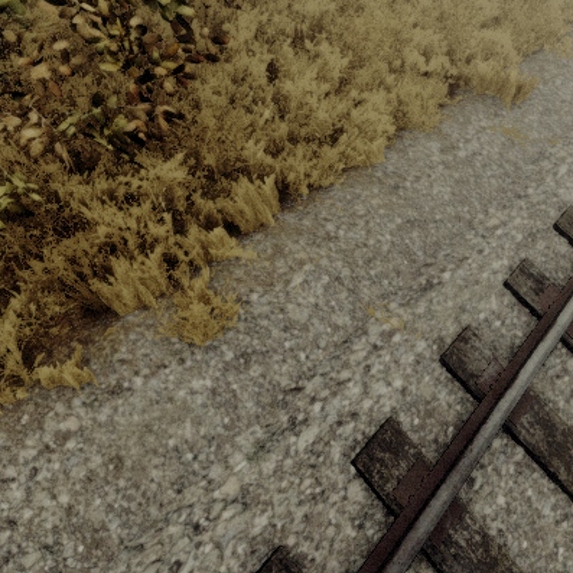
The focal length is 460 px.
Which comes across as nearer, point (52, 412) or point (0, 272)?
point (52, 412)

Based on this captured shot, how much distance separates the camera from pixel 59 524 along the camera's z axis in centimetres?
270

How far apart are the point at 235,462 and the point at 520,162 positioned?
14.1ft

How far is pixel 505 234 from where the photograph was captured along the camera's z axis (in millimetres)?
4322

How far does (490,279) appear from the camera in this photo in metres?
4.02

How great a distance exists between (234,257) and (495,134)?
345 centimetres

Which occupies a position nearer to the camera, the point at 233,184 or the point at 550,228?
the point at 233,184

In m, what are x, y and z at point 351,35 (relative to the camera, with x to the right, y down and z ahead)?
(0.76, -2.95, 5.08)

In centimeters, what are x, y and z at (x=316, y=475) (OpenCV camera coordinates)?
(19, 114, 302)

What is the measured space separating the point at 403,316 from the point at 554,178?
106 inches

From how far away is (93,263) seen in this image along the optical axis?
3.59 m

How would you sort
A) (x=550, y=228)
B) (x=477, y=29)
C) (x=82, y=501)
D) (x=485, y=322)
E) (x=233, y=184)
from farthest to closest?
1. (x=477, y=29)
2. (x=550, y=228)
3. (x=233, y=184)
4. (x=485, y=322)
5. (x=82, y=501)

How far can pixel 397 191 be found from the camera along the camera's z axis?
4359 millimetres

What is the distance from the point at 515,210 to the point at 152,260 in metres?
3.49

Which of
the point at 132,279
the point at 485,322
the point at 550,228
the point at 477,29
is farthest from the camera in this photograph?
the point at 477,29

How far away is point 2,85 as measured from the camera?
396 centimetres

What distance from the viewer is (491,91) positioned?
5.47 m

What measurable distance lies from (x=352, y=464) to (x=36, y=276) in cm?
249

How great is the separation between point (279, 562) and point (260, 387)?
0.98 m

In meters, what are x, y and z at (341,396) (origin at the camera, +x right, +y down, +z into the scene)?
(0.38, 0.73, 3.30)

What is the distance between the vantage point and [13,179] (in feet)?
10.7

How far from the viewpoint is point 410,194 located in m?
4.38

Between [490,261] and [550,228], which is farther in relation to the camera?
[550,228]
